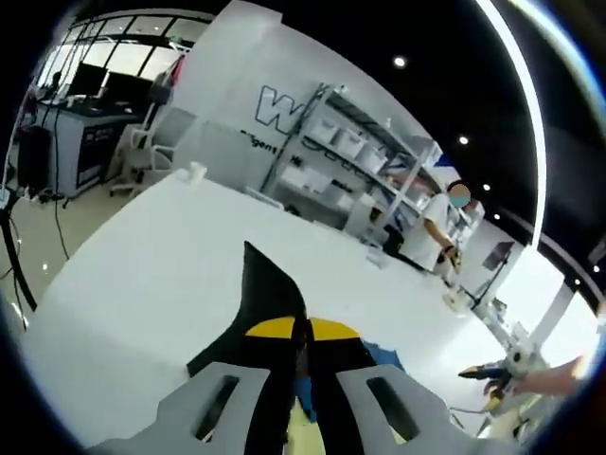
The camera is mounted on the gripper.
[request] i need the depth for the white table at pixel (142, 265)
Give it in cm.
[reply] 27.4 cm
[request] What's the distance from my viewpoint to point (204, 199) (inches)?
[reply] 25.1 in
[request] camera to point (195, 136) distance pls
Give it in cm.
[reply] 192.8 cm
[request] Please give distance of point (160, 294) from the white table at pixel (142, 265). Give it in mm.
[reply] 73 mm
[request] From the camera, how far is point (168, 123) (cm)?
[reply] 147.8 cm
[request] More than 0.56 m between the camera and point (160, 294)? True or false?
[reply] False
